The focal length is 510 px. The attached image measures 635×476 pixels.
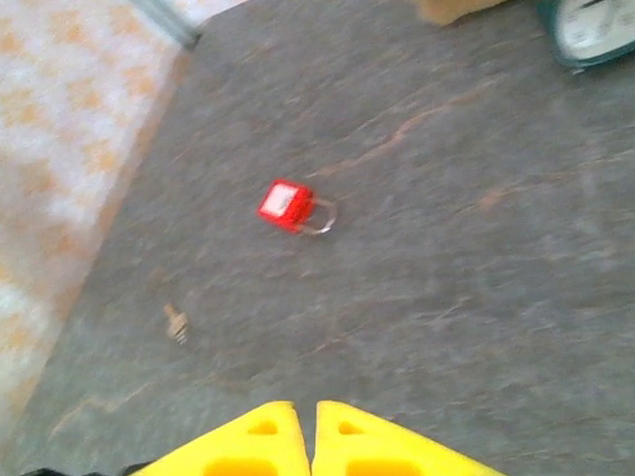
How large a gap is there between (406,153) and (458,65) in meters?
0.087

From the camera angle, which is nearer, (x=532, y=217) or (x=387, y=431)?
(x=387, y=431)

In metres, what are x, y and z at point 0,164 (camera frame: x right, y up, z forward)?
(-0.424, 0.098, 0.668)

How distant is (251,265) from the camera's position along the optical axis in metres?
0.472

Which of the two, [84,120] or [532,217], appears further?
[84,120]

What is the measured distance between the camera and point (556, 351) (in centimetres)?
27.7

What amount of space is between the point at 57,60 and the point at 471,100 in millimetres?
607

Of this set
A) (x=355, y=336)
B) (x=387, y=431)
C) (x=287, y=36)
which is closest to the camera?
(x=387, y=431)

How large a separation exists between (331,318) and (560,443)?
0.177 m

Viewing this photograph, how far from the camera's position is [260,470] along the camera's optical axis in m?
0.071

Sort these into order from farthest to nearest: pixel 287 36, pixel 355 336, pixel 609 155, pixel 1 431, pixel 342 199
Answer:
pixel 1 431
pixel 287 36
pixel 342 199
pixel 355 336
pixel 609 155

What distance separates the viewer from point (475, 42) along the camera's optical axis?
41.7 centimetres

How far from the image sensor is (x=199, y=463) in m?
0.069

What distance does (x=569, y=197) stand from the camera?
1.015 feet

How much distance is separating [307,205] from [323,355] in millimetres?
138

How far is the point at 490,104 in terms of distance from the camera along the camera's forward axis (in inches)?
14.91

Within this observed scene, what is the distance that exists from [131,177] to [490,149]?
1.773 feet

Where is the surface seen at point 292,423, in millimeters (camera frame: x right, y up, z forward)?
(-4, -30, 82)

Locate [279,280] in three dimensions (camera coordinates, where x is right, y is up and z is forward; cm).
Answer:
(-3.3, -3.6, 43.9)

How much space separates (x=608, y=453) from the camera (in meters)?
0.242

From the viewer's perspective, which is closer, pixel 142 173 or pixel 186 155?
pixel 186 155

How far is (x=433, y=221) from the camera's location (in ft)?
1.197

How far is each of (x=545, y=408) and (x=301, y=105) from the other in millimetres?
379
